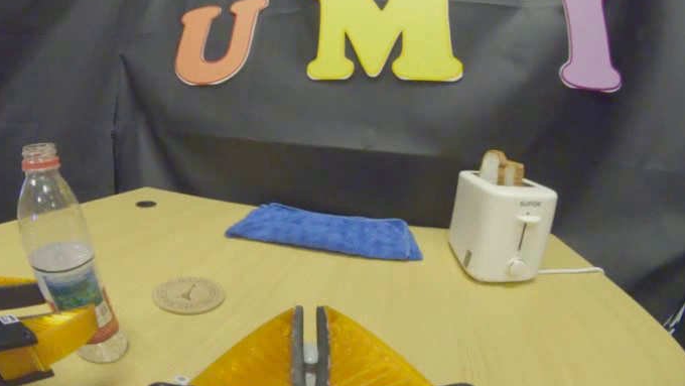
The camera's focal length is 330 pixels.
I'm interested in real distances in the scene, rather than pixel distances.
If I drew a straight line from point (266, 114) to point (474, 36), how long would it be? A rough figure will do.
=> 54 cm
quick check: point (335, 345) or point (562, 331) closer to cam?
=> Point (335, 345)
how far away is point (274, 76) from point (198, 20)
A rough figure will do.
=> 41 cm
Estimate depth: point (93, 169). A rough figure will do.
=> 89 cm
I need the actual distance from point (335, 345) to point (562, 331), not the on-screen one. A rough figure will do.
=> 36 cm
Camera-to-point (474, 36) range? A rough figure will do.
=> 56 cm
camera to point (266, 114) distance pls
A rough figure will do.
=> 77 cm
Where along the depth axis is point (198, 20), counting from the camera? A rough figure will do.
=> 81 cm
